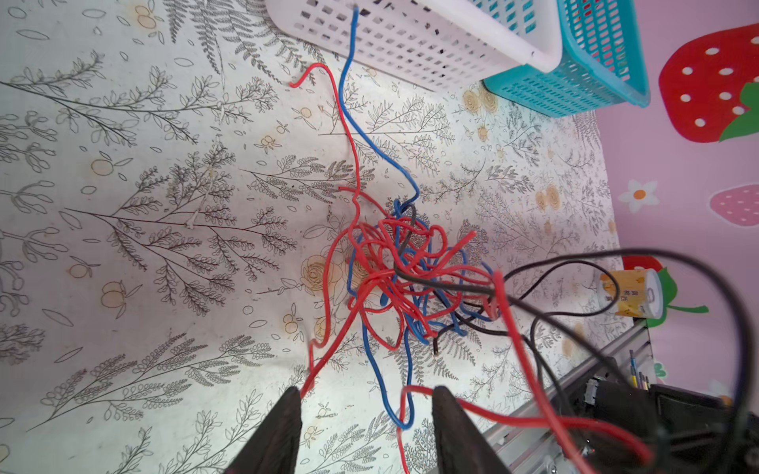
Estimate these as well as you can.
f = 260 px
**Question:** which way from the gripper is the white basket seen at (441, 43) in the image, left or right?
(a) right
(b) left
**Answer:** a

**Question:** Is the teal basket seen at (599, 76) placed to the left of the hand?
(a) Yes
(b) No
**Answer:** b

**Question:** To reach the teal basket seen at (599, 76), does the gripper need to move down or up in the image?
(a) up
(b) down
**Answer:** a

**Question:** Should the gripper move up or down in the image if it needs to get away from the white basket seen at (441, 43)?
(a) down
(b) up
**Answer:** a

